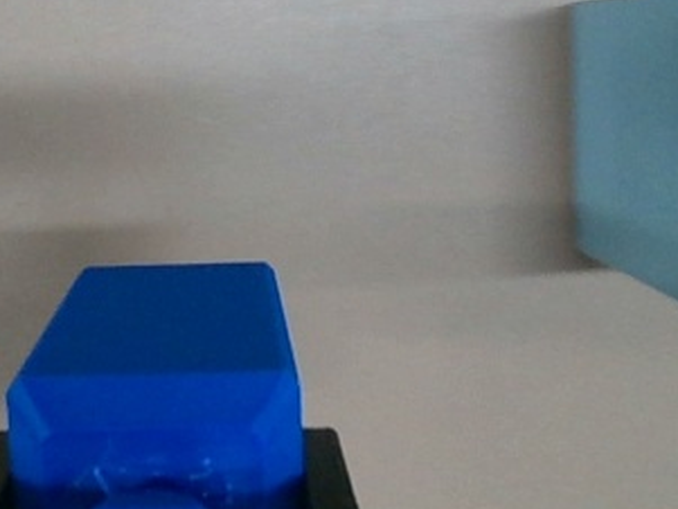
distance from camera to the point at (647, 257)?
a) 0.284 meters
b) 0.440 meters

a

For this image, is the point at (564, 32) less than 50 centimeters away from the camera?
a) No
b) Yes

b

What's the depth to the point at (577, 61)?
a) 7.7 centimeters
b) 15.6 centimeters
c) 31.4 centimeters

c

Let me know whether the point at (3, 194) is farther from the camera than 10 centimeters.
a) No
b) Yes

b

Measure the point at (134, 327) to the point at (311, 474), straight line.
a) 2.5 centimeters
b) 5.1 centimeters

b

